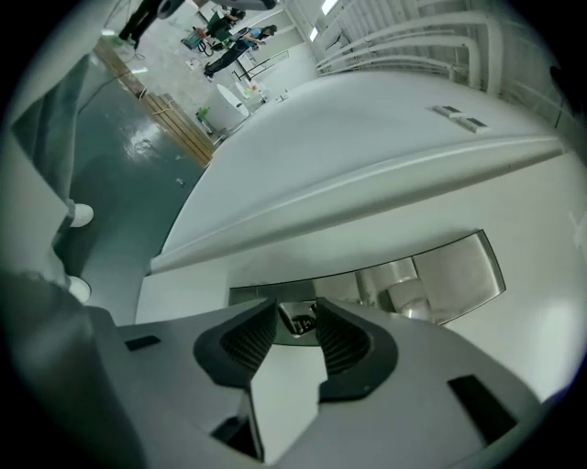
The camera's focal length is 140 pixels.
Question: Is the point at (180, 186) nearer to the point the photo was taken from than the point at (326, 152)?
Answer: no

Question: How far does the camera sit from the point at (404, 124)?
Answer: 0.294 metres

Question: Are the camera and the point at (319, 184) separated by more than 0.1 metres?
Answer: yes

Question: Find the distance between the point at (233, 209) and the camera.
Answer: 0.438 metres

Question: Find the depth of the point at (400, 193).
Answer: 0.185 metres

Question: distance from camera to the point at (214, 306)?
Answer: 0.202 metres

